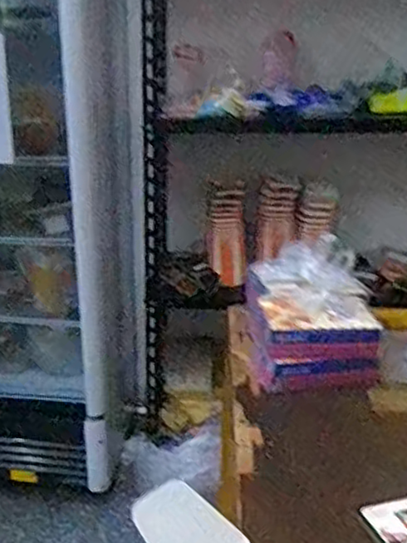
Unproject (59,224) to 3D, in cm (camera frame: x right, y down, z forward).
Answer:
(-37.3, -12.2, 166.1)

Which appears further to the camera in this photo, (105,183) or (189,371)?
(189,371)

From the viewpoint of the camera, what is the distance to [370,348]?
3.405 feet

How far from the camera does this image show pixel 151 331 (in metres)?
1.902

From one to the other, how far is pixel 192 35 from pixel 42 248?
0.690 metres

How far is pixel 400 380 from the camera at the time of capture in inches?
41.97

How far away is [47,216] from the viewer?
5.474ft

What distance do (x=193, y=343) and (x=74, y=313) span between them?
14.97 inches

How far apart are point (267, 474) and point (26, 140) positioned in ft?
3.388

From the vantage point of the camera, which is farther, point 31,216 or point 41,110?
point 31,216

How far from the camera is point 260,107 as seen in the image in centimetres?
177.5

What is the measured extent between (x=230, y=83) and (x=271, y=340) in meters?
0.903

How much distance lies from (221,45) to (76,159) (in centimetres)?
53.8

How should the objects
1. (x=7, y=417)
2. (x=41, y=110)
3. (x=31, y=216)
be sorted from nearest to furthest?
(x=41, y=110), (x=31, y=216), (x=7, y=417)

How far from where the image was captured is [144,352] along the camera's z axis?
75.67 inches

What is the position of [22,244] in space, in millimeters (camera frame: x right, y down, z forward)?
(-485, -74, 1711)

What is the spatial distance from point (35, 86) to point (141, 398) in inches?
37.65

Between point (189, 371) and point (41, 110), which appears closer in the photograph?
point (41, 110)

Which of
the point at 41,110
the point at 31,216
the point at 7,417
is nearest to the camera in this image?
the point at 41,110

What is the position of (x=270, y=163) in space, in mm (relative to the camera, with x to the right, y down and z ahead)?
(181, -298, 1863)

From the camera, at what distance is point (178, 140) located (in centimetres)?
175.8

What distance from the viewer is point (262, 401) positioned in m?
1.027

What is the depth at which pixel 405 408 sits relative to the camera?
99.8cm
